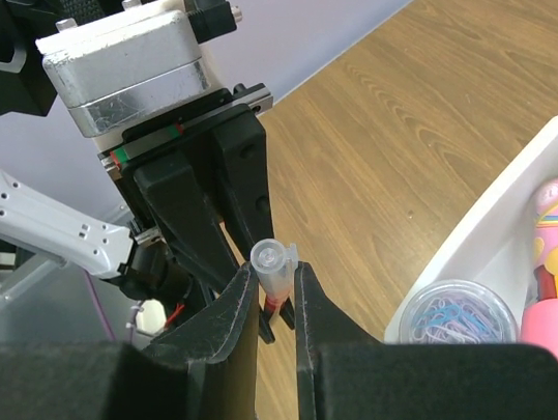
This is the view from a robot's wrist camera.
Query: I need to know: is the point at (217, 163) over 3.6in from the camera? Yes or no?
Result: Yes
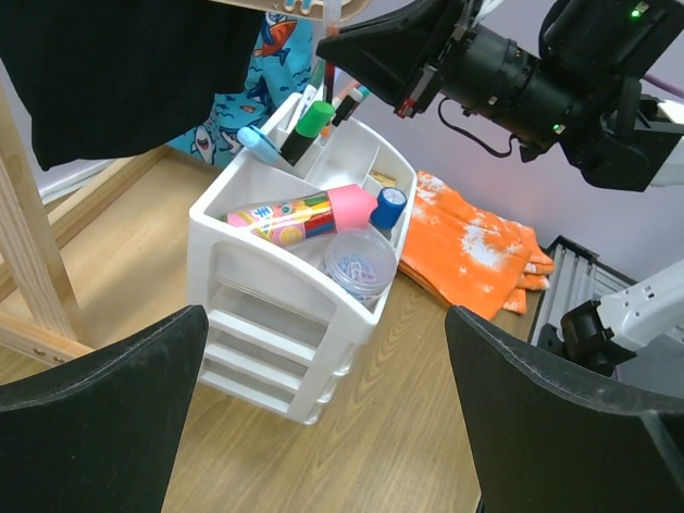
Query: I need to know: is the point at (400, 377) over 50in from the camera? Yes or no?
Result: No
